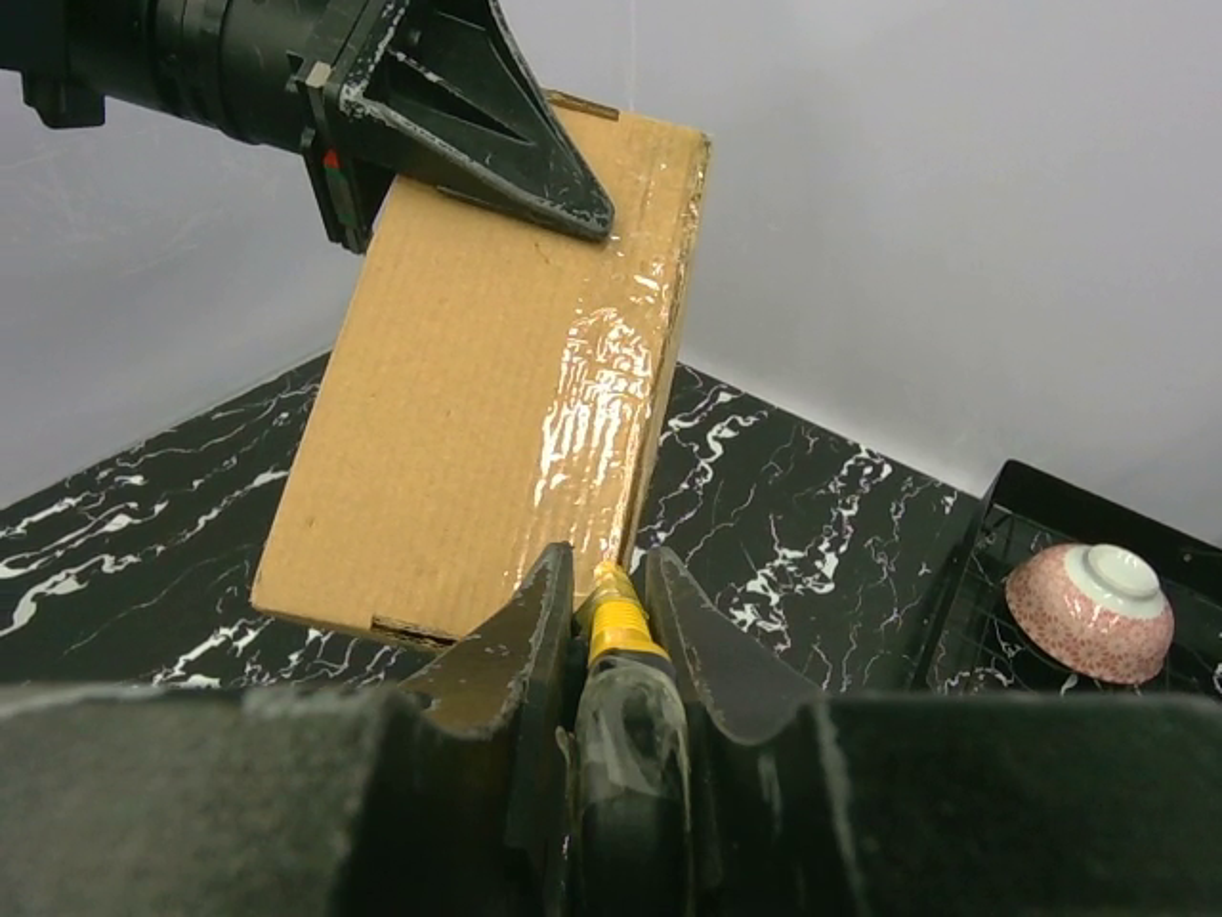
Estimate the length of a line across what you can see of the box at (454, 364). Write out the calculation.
Real size ≈ 9.6 cm
Edges: (340, 335), (661, 418)
Apparent size = sqrt((661 - 340)^2 + (418 - 335)^2) = 332 px
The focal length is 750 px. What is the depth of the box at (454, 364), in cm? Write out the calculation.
Distance = focal length * real size / apparent size = 750 * 9.6 / 332 = 21.7 cm
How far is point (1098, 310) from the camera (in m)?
0.591
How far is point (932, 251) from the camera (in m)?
0.637
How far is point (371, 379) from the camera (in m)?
0.213
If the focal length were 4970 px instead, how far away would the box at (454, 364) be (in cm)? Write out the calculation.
Distance = focal length * real size / apparent size = 4970 * 9.6 / 332 = 143.7 cm
